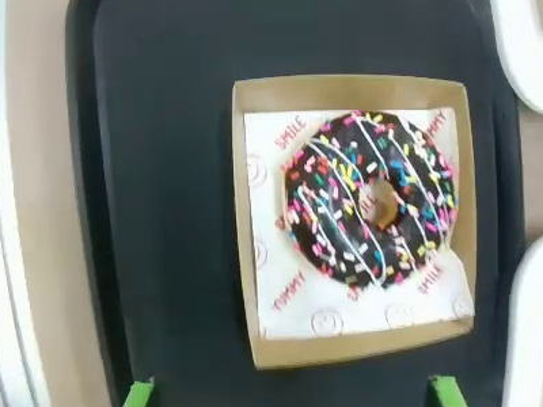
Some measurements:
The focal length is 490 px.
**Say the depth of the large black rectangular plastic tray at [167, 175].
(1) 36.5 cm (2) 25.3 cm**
2

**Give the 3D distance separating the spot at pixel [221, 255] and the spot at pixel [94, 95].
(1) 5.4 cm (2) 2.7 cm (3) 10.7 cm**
3

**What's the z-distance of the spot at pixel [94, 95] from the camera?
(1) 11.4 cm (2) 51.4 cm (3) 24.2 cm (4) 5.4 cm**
3

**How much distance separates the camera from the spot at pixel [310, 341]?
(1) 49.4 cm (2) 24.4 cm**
2

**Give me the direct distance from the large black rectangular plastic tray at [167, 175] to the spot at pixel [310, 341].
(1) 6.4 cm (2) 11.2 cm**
2

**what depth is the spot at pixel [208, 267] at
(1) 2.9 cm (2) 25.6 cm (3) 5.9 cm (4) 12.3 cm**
2

